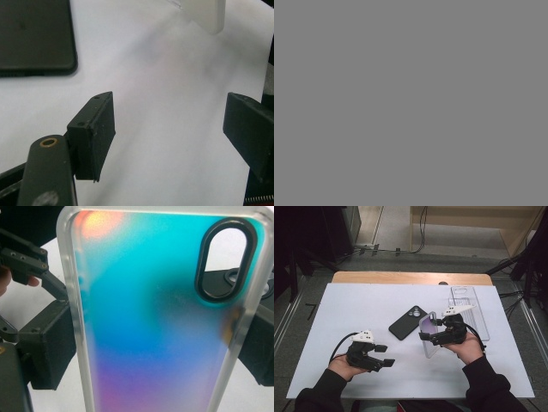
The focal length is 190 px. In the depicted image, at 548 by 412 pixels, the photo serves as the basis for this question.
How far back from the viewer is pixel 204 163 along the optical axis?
17.8 centimetres

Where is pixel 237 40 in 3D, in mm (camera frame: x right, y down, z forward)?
(172, -106, 304)

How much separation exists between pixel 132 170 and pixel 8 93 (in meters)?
0.122

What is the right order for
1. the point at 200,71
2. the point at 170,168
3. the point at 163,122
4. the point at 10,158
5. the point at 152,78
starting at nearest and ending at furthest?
the point at 10,158 < the point at 170,168 < the point at 163,122 < the point at 152,78 < the point at 200,71

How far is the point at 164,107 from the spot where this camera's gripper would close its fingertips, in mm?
89

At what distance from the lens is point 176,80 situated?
0.223 meters

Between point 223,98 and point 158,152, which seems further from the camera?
point 223,98

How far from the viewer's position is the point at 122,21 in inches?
9.78

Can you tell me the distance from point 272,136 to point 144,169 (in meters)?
0.113

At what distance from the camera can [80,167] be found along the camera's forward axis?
0.075 meters

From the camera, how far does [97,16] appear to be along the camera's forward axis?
0.793 feet

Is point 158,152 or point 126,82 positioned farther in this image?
point 126,82

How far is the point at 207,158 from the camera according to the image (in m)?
0.181

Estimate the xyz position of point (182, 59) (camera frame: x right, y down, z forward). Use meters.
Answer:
(0.061, -0.058, 0.244)

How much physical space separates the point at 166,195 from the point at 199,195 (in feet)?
0.106

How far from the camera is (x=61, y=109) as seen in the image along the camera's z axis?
0.555 feet

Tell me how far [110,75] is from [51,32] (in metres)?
0.074

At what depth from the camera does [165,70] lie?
225 mm

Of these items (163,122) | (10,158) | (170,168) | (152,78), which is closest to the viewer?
(10,158)

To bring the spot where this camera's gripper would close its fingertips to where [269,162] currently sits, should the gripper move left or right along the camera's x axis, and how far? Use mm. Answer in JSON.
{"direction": "right", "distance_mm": 35}

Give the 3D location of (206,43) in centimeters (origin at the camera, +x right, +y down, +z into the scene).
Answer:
(10.7, -9.1, 27.6)

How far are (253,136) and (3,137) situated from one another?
6.57 inches

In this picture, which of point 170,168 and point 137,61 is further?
point 137,61

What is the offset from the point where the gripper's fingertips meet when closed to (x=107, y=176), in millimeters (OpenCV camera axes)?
(-42, 57, 41)

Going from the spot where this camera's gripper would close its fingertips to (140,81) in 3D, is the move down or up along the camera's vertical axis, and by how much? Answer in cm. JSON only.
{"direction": "up", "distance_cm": 2.6}

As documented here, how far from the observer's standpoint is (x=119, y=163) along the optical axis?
158 mm

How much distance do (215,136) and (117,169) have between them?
0.363 feet
